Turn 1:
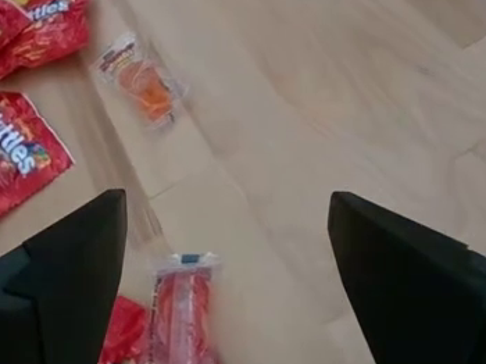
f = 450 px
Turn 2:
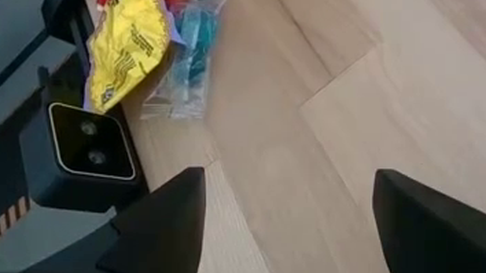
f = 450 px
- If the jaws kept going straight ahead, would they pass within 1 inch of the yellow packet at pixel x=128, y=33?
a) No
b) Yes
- a)
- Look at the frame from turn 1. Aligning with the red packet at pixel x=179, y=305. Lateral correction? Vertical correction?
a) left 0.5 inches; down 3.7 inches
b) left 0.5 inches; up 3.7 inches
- a)
